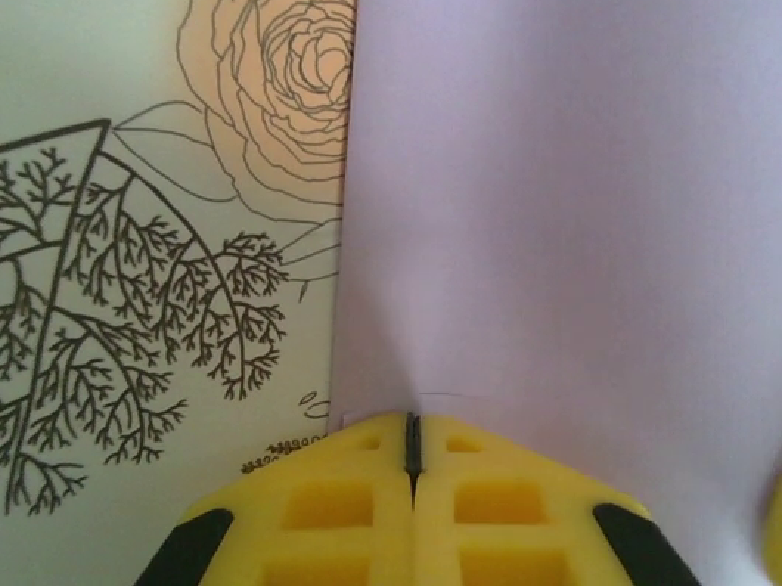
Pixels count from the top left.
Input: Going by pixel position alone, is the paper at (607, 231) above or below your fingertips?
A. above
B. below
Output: A
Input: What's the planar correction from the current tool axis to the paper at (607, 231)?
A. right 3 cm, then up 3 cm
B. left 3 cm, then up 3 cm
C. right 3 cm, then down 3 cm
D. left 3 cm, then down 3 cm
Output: A
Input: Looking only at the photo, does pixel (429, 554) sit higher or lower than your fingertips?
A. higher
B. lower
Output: B
